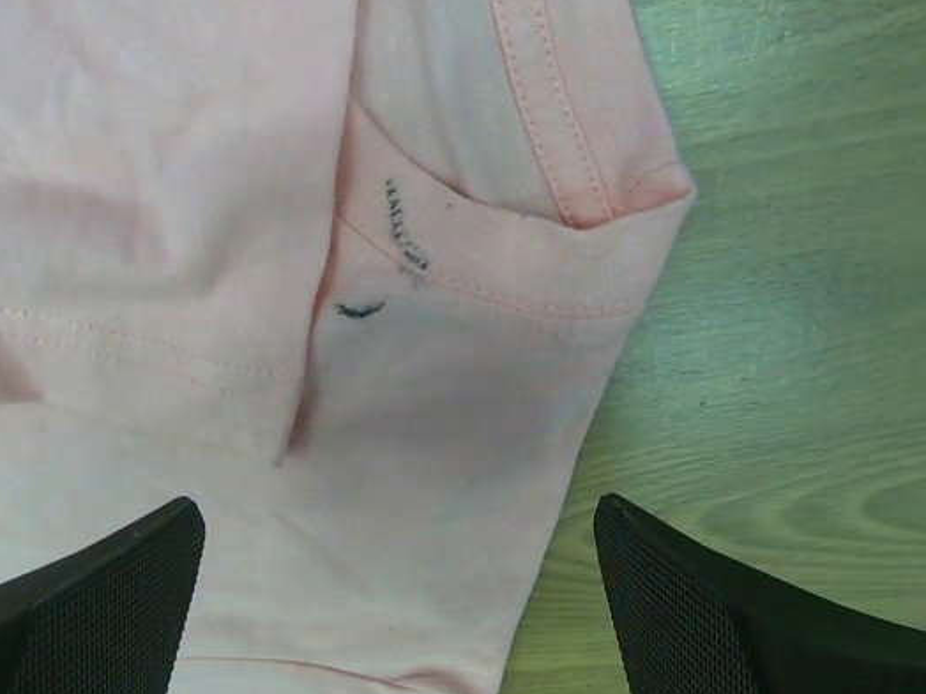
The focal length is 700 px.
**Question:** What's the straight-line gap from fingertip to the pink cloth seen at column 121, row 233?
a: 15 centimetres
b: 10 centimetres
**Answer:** b

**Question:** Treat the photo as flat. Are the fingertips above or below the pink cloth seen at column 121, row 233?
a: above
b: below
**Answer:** b

